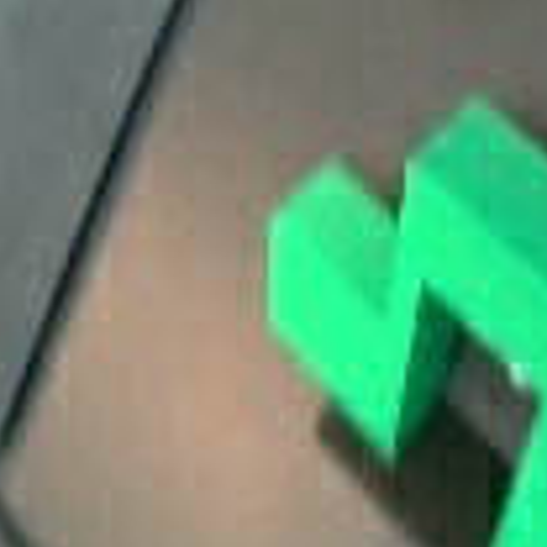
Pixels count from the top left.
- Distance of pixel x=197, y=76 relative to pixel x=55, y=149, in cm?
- My estimate is 6.8cm.
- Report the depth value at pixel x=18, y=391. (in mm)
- About 421mm from the camera.
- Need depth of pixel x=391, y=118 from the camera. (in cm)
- Approximately 31.4cm.
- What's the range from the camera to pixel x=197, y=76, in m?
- 0.364m from the camera.
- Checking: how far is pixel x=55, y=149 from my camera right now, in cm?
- Depth: 37.7cm.
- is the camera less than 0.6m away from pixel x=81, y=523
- yep
